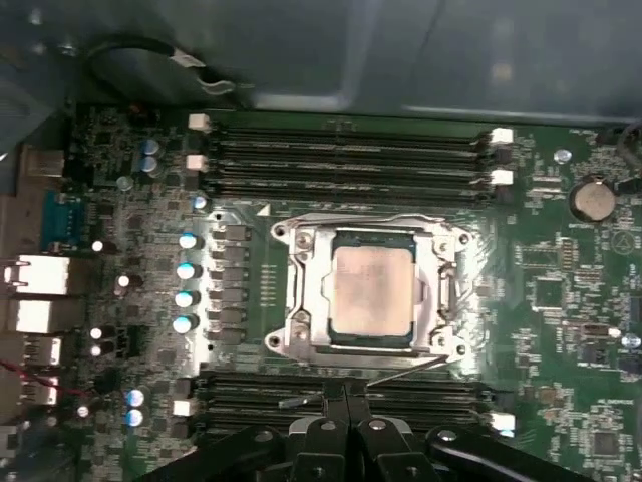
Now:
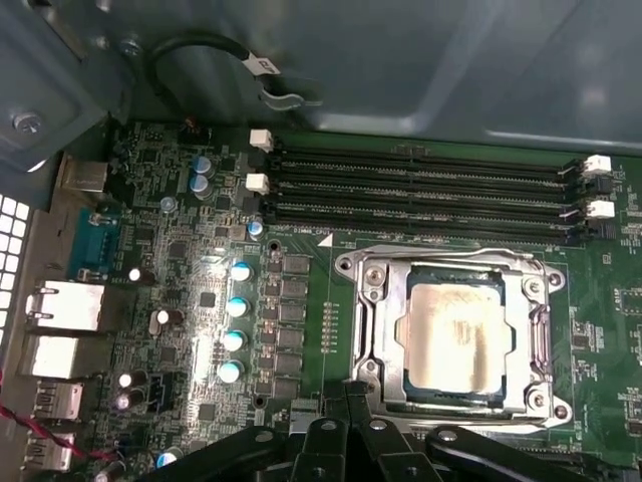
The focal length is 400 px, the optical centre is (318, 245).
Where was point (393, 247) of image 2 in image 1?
[322, 214]
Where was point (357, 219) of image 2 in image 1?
[291, 190]
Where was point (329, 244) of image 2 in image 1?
[266, 213]
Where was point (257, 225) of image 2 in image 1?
[200, 199]
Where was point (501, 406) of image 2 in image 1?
[410, 346]
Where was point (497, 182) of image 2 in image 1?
[416, 153]
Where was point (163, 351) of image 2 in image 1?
[128, 309]
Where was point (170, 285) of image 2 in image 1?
[130, 253]
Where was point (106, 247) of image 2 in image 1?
[72, 222]
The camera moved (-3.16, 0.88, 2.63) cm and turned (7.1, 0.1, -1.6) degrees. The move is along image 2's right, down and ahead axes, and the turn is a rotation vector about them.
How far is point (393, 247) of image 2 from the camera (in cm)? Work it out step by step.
In image 1: (322, 214)
Lens distortion: small
Without the rotation = (322, 214) rotated by (-7.1, -0.1, 1.6) degrees = (321, 264)
Parallax in x = 321 - 393 = -72 px
Pixels from centre = 321 - 318 = 3 px
Depth = (focal length * move right - pixels from centre * move ahead) / parallax = (400 * (-3.16) - 3 * 2.63) / (-72) = (-1264 - 7.89) / (-72) = -1271.89 / (-72) = 17.7 cm
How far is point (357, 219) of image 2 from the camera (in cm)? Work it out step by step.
In image 1: (291, 190)
Lens distortion: small
Without the rotation = (291, 190) rotated by (-7.1, -0.1, 1.6) degrees = (291, 239)
Parallax in x = 291 - 357 = -66 px
Pixels from centre = 291 - 318 = -27 px
Depth = (focal length * move right - pixels from centre * move ahead) / parallax = (400 * (-3.16) - (-27) * 2.63) / (-66) = (-1264 - (-71.01)) / (-66) = -1192.99 / (-66) = 18.1 cm
